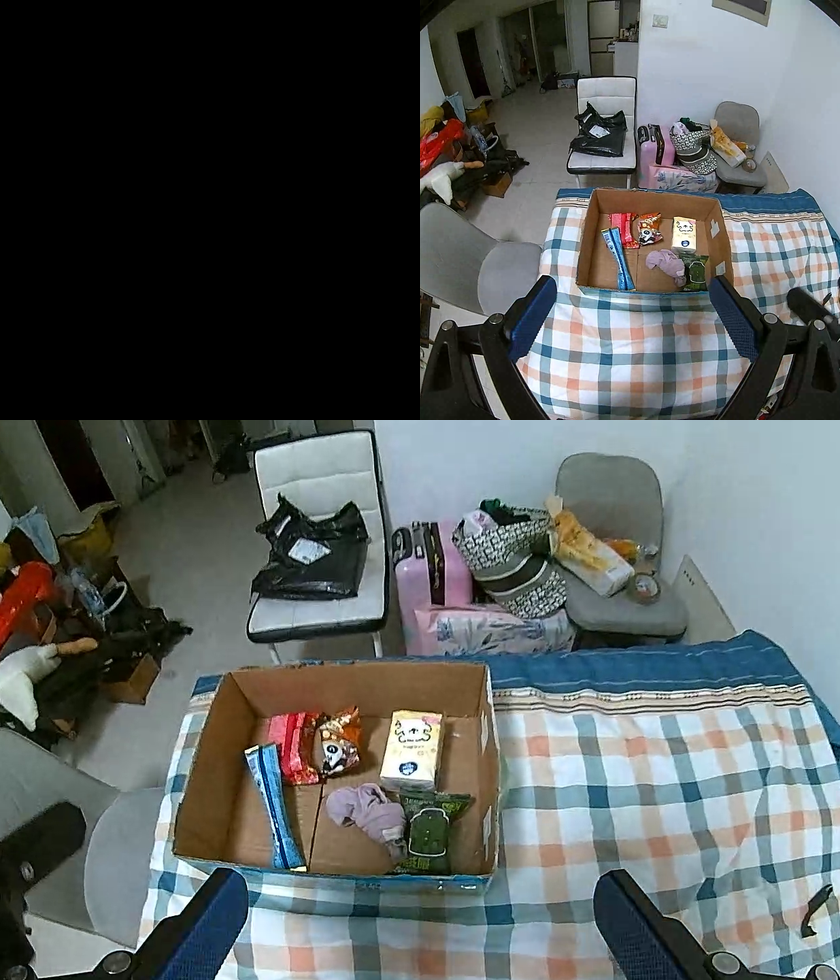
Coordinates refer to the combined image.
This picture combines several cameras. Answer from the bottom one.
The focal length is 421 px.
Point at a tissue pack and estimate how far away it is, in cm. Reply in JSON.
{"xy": [413, 750], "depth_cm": 50.4}
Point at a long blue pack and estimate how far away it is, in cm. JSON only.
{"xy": [277, 808], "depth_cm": 48.8}
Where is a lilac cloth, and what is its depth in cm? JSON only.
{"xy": [368, 811], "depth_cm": 47.4}
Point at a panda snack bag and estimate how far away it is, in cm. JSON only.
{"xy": [338, 748], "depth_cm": 52.6}
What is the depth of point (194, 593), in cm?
205.1
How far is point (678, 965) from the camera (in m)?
0.065
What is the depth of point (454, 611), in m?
1.242
